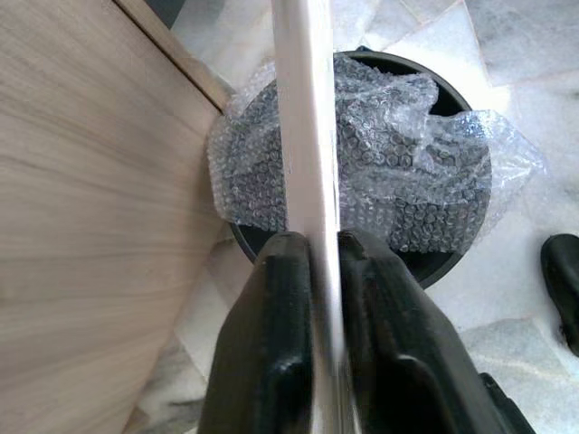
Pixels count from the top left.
dist pixel column 387, row 194 to the black round bin at column 451, row 91 in millimetres? Answer in JSON.
Answer: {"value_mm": 156}
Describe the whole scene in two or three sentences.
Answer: The view looks down on a pale tiled floor, where a round black container holds crumpled clear bubble wrap. A light wood-grain panel fills the left side, and a shiny black object that looks like part of a shoe is at the right edge. Dark gripper fingers reach in from the bottom on either side of a long, pale strip that runs up through the middle of the view.
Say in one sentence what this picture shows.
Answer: A black gripper is at a long, pale strip above a round black bin with clear bubble wrap in it, beside a wood-grain panel.
quick q: the black round bin at column 451, row 91 under 200 millimeters from the cam? Answer in JSON.
Answer: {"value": false}
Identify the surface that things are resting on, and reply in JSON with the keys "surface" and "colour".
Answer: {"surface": "tiled floor", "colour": "pale grey and white"}
